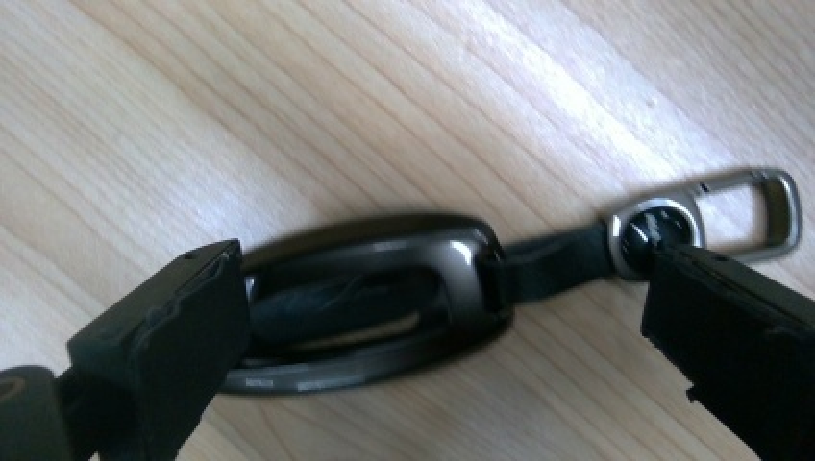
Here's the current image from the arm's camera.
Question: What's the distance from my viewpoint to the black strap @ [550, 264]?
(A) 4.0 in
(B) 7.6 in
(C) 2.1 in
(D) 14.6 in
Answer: A

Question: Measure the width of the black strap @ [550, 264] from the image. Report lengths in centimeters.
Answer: 1.4 cm

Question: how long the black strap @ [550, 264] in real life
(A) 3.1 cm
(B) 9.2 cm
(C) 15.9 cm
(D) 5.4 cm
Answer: A

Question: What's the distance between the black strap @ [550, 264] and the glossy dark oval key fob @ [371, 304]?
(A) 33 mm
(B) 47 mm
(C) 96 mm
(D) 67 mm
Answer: B

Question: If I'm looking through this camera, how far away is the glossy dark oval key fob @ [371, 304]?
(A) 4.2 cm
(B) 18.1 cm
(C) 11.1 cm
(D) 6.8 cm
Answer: C

